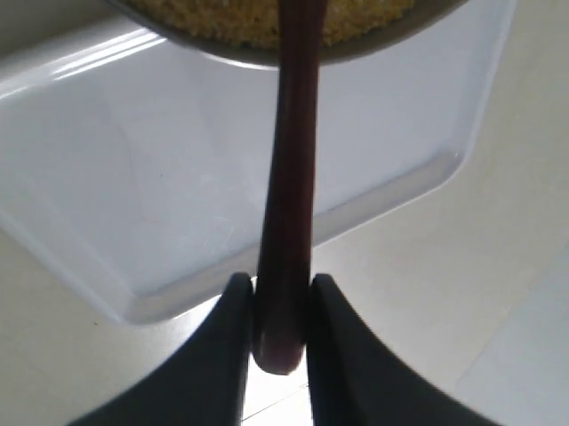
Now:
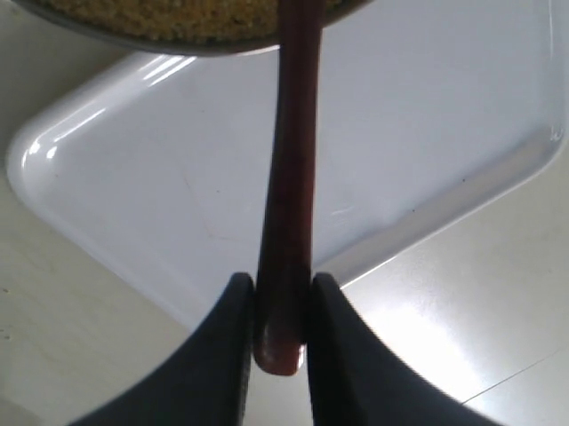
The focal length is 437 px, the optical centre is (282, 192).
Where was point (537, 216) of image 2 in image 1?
[425, 222]
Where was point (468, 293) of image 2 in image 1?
[359, 284]
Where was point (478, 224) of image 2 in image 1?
[381, 226]
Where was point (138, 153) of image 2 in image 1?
[86, 128]
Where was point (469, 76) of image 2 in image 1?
[407, 99]
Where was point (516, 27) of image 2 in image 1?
[451, 63]
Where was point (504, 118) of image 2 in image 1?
[423, 138]
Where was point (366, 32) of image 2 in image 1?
hidden
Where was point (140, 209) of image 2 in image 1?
[75, 187]
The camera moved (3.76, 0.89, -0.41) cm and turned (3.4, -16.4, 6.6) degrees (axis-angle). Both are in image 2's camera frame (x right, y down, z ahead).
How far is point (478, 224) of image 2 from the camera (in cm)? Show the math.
Match in image 1: (381, 226)
Lens distortion: small
With the camera's turn undone = (381, 226) rotated by (-3.4, 16.4, -6.6) degrees = (532, 237)
Disparity in x = 532 - 478 = 54 px
Pixels from centre = 532 - 282 = 250 px
Depth = (focal length × move right - pixels from centre × move ahead) / disparity = (437 × 3.76 - 250 × (-0.41)) / 54 = (1643.12 - (-102.5)) / 54 = 1745.62 / 54 = 32.3 cm
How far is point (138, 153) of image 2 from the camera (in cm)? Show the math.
Match in image 1: (86, 128)
Lens distortion: small
With the camera's turn undone = (86, 128) rotated by (-3.4, 16.4, -6.6) degrees = (219, 173)
Disparity in x = 219 - 138 = 81 px
Pixels from centre = 219 - 282 = -63 px
Depth = (focal length × move right - pixels from centre × move ahead) / disparity = (437 × 3.76 - (-63) × (-0.41)) / 81 = (1643.12 - 25.83) / 81 = 1617.29 / 81 = 20.0 cm
